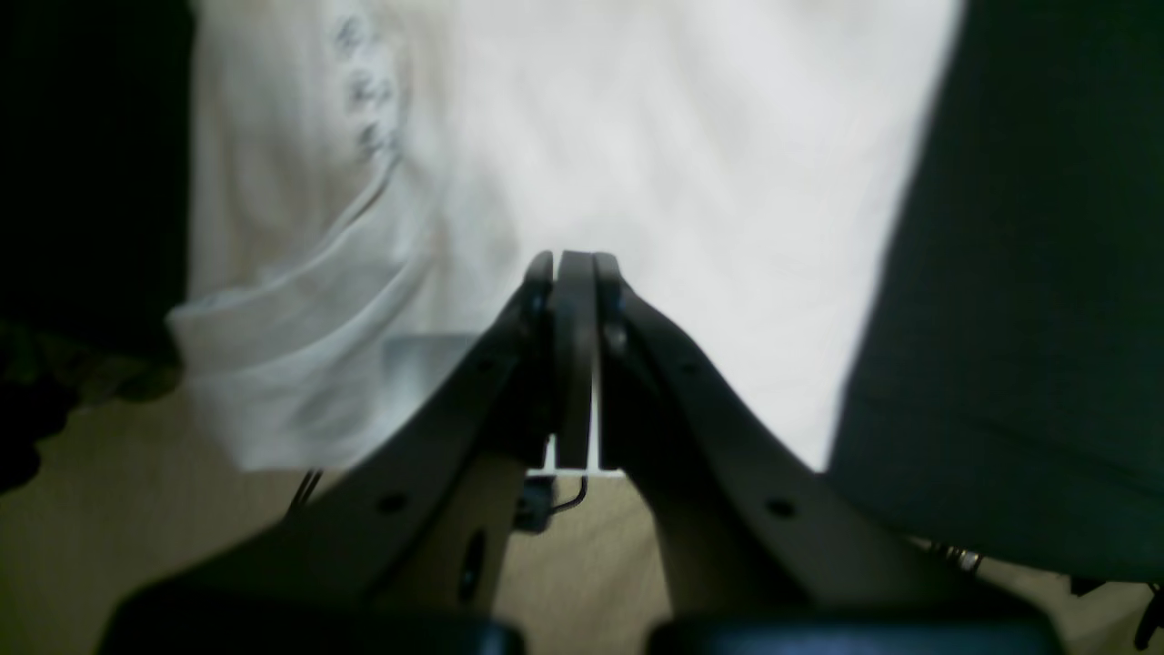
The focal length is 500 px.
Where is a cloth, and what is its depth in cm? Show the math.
Location: (438, 137)
Opposite edges: (191, 234), (888, 234)
Size in pixels = 888 - 191 = 697 px
Actual size ≈ 24.9 cm
Depth = focal length · actual size / size in pixels = 500 · 24.9 / 697 = 17.9 cm
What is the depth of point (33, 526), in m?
0.900
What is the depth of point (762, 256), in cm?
19.0
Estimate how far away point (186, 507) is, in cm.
90.7
